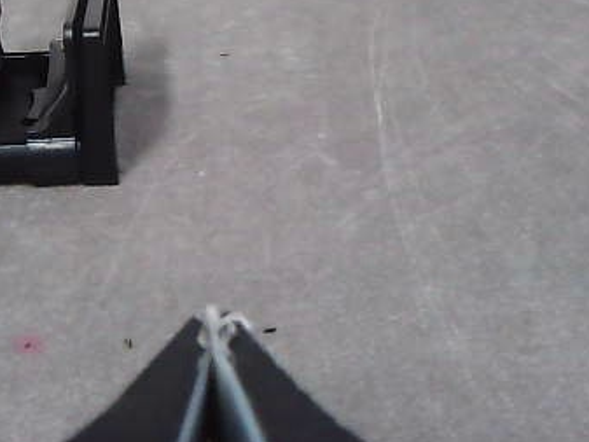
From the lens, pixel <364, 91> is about 45 centimetres away.
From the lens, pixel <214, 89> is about 45 centimetres away.
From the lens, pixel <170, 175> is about 38 centimetres away.
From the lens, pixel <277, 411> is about 10 centimetres away.
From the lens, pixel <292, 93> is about 45 centimetres away.
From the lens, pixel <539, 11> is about 55 centimetres away.
